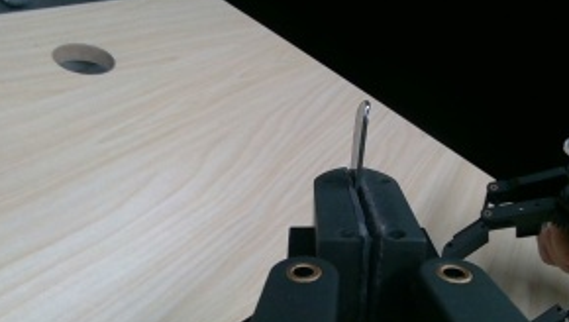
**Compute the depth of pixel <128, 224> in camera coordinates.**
28.2 centimetres

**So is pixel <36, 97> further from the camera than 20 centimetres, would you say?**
yep

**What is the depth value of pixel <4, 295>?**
22.7 centimetres

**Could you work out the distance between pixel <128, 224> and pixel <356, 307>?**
23.1 centimetres

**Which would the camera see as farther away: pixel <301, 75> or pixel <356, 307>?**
pixel <301, 75>

